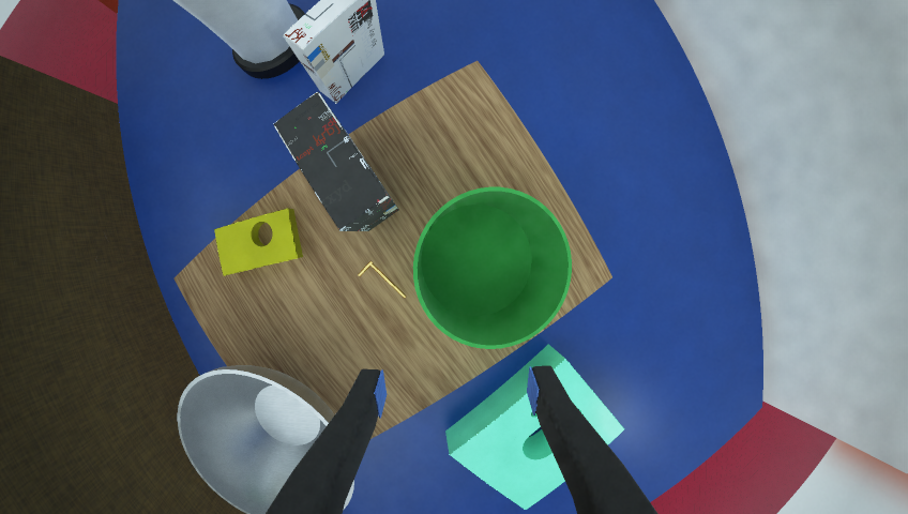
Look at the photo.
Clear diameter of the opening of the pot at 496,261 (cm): 11.3 cm
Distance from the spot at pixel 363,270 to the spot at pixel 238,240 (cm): 13.0 cm
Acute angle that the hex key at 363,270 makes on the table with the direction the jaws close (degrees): 46°
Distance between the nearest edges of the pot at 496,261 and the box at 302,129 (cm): 2.8 cm
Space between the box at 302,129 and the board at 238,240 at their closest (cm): 4.9 cm
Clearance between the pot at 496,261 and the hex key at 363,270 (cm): 1.9 cm
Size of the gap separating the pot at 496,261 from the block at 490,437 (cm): 6.1 cm
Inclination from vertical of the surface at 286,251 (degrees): 90°
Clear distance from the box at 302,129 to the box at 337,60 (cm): 4.3 cm
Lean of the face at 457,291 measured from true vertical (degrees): 90°
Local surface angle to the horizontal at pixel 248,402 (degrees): 46°
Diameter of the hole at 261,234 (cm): 2.4 cm
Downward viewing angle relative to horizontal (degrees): 83°
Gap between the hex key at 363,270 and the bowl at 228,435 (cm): 11.3 cm
